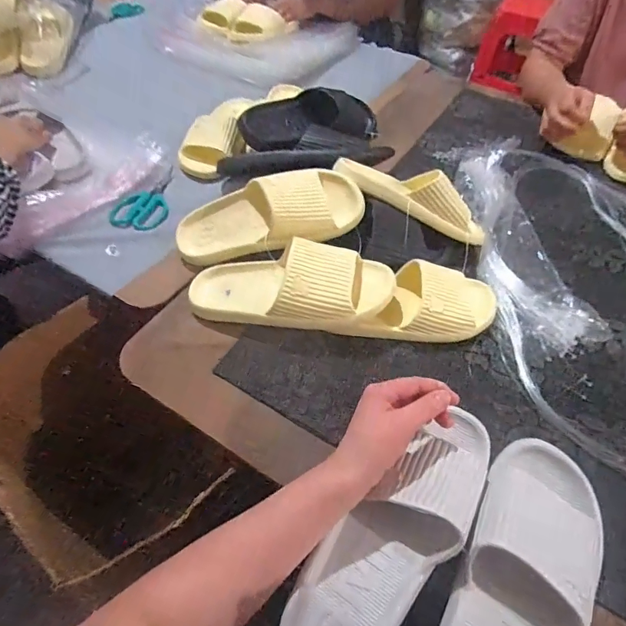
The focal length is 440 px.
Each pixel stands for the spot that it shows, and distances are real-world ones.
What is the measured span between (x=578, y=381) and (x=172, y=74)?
4.248 feet

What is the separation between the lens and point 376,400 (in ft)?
1.359

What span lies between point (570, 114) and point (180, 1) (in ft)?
3.695

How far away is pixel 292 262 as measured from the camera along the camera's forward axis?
1.717 ft

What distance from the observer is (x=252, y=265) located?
579 mm

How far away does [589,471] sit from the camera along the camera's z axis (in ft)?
1.549

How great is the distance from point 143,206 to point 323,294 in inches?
14.28

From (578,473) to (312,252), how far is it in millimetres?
368

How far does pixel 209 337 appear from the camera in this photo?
0.548 m

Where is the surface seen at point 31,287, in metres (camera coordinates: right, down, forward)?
(-0.516, -0.047, 0.803)

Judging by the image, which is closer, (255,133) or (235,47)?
(255,133)

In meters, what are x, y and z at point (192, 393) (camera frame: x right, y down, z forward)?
(-0.139, 0.093, 0.507)

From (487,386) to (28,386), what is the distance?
592mm

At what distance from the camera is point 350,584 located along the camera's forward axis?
0.388 meters

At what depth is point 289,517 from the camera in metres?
0.368

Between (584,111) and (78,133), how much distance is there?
1.075 meters

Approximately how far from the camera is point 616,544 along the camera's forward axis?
0.425 metres

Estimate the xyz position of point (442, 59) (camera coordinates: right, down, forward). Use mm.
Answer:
(682, -1338, 2318)

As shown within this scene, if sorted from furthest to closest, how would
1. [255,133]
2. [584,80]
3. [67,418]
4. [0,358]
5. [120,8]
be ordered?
1. [120,8]
2. [584,80]
3. [255,133]
4. [67,418]
5. [0,358]

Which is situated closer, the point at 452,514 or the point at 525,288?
the point at 452,514

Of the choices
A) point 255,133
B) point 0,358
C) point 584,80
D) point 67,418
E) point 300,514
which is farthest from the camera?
point 584,80

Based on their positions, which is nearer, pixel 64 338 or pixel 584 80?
pixel 64 338

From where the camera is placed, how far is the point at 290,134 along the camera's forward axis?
0.735 meters
